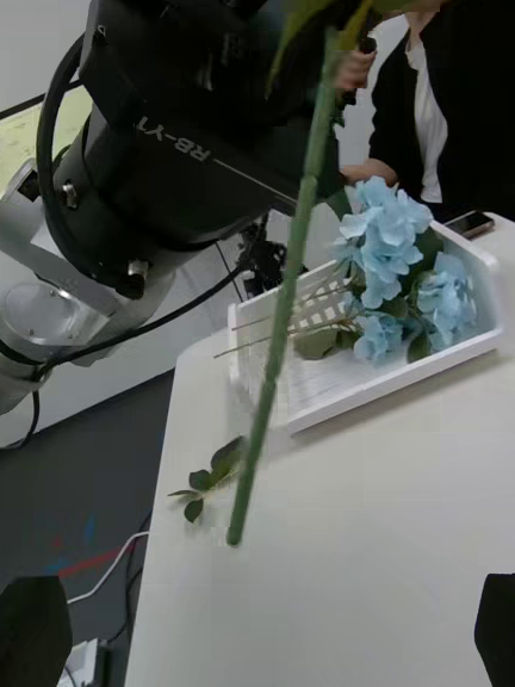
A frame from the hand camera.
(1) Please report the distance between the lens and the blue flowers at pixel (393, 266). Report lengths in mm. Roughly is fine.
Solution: Around 632 mm.
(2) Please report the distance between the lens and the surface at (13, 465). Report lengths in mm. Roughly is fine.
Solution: Around 2704 mm.
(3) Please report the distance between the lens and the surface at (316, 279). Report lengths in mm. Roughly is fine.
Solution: Around 806 mm.
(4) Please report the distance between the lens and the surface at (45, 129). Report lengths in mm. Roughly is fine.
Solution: Around 198 mm.
